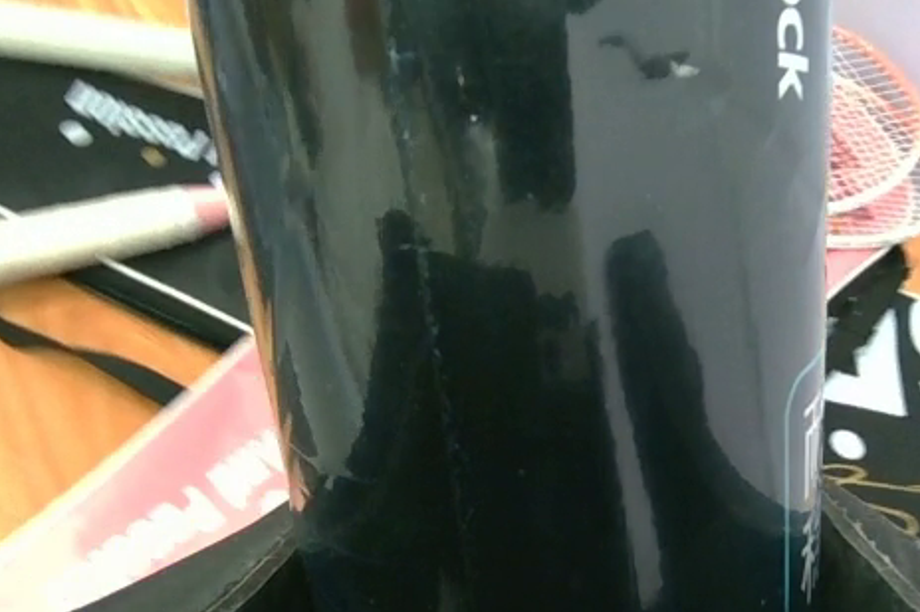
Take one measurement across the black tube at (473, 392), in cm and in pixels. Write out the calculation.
Actual size ~ 5.7 cm
Endpoints: (274, 392), (819, 392)
Size in the image = 819 - 274 = 545 px
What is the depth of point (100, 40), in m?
0.439
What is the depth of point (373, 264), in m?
0.073
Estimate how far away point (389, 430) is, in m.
0.079
